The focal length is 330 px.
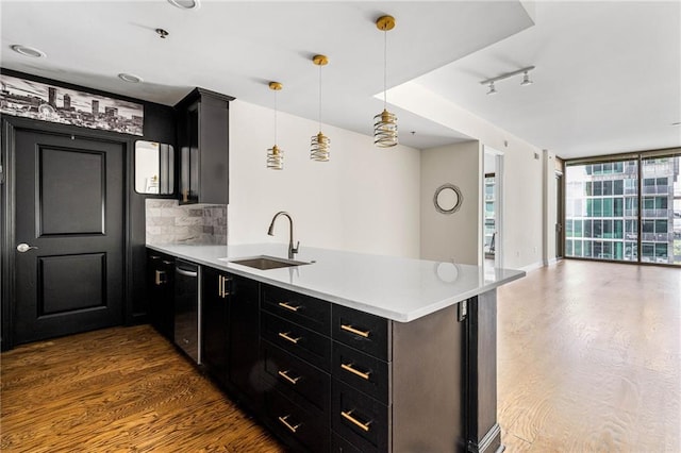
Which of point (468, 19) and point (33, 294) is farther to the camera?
point (33, 294)

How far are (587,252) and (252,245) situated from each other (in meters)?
9.31

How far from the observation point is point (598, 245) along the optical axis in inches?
340

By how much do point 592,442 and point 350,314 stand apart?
1571 millimetres

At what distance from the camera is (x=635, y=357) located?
2736 mm

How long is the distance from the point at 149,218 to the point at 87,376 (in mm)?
1762

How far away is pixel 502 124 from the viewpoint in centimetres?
582

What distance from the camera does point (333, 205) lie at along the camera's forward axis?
15.4ft

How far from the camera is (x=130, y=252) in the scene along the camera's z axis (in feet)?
11.6

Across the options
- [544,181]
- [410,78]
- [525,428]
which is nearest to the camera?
[525,428]

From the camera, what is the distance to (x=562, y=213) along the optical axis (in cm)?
910

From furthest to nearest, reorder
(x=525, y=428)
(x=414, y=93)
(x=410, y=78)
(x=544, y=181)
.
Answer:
1. (x=544, y=181)
2. (x=414, y=93)
3. (x=410, y=78)
4. (x=525, y=428)

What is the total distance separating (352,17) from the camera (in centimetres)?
210

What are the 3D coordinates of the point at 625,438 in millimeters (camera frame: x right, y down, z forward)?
(1527, 1138, 1746)

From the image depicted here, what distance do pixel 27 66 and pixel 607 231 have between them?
37.0 feet

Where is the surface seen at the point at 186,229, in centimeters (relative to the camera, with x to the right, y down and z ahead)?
(-189, 3, 400)

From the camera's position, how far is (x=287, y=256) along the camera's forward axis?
262cm

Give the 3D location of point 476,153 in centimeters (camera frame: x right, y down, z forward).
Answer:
(227, -122, 545)

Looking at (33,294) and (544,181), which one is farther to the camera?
(544,181)

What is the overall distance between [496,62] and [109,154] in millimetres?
4235

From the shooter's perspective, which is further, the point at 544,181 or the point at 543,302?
the point at 544,181

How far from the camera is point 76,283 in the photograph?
3.26m

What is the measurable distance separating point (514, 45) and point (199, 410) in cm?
401
